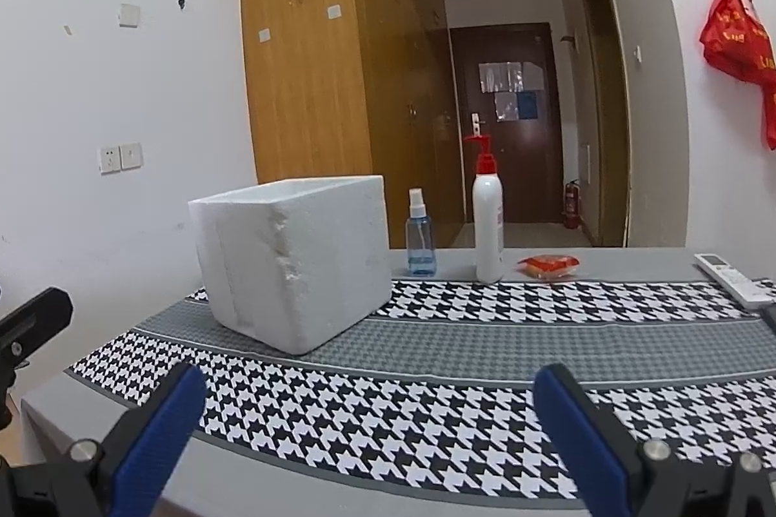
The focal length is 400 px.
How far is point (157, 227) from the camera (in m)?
1.28
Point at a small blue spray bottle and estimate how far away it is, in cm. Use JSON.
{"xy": [419, 227], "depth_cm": 57.3}
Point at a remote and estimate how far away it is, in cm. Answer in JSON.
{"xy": [706, 262], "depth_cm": 43.2}
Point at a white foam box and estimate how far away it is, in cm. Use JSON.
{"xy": [294, 256], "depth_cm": 37.0}
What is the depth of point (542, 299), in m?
0.46
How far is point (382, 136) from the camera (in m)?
1.73
